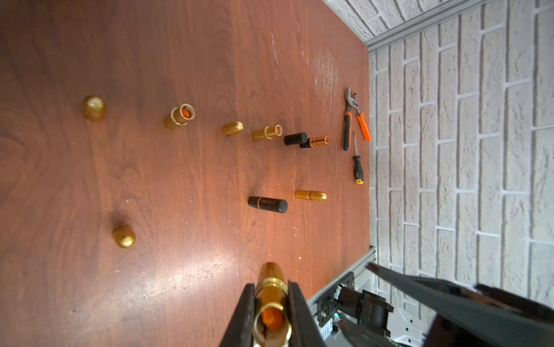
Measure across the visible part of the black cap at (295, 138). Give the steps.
Actual size ≈ 5.0 cm
Edges: (284, 141), (307, 136)
Size in the image = √((307 - 284)² + (141 - 136)²) = 24 px
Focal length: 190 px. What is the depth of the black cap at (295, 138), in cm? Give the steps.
Depth = focal length · actual size / size in the image = 190 · 5.0 / 24 = 39.6 cm
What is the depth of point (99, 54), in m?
0.210
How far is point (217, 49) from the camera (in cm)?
30.4
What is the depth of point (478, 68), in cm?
55.0
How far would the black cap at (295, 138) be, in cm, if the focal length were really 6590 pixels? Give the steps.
Depth = focal length · actual size / size in the image = 6590 · 5.0 / 24 = 1372.9 cm
